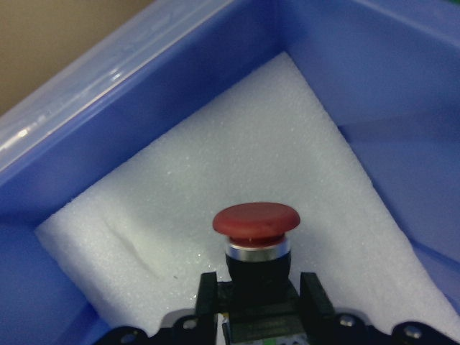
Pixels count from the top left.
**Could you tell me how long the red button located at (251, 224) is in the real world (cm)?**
around 4.1cm

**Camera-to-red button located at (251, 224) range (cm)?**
around 14.7cm

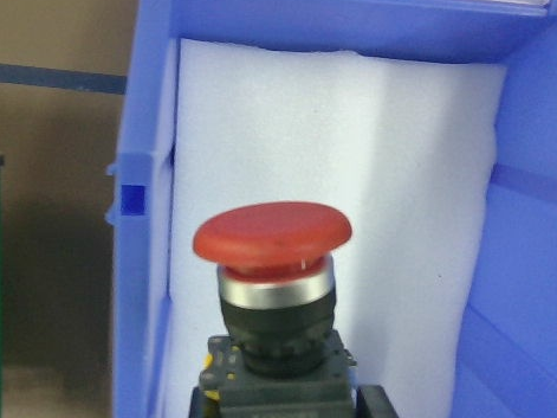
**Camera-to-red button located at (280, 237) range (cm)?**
around 13.0cm

